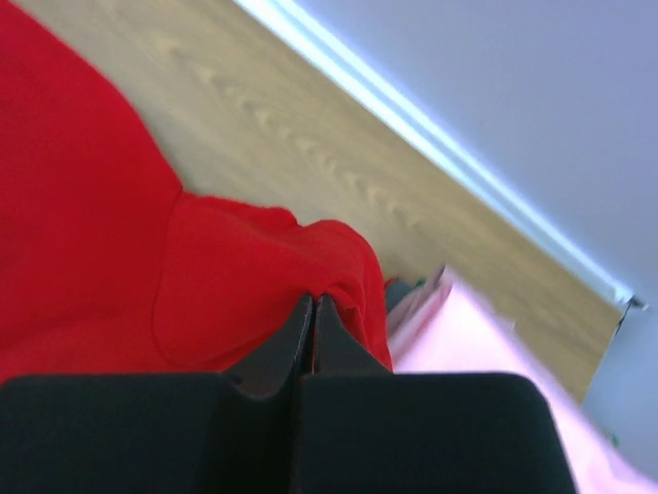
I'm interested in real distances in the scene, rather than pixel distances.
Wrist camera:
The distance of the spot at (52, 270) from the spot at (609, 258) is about 49.4 cm.
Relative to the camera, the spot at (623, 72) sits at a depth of 22.8 cm.
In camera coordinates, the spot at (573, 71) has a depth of 24.6 cm.
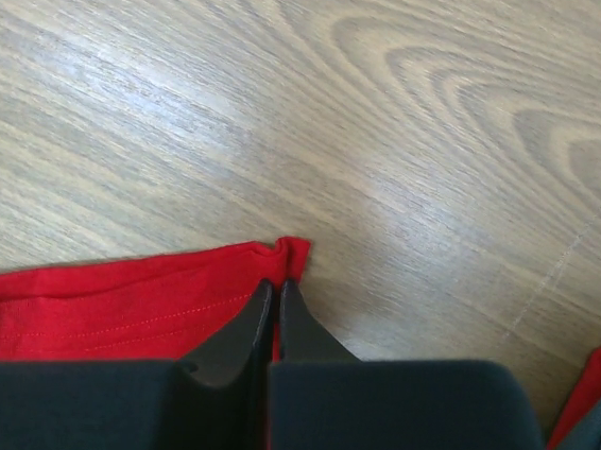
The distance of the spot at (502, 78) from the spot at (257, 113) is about 8.2 cm.
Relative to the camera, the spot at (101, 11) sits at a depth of 13.8 cm.
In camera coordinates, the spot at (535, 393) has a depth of 15.6 cm.
